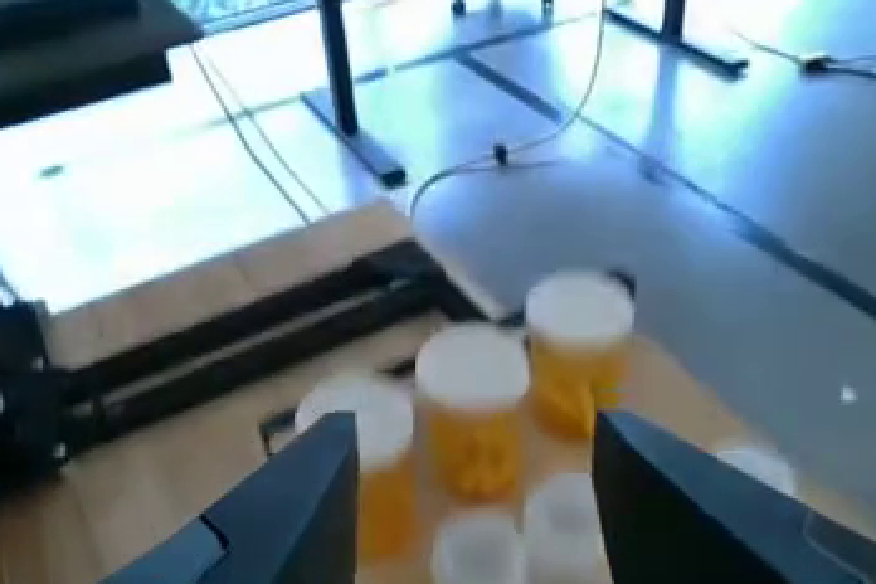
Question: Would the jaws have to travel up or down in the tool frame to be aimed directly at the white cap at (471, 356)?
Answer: Down

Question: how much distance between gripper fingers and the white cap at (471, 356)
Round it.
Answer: Roughly 22 cm

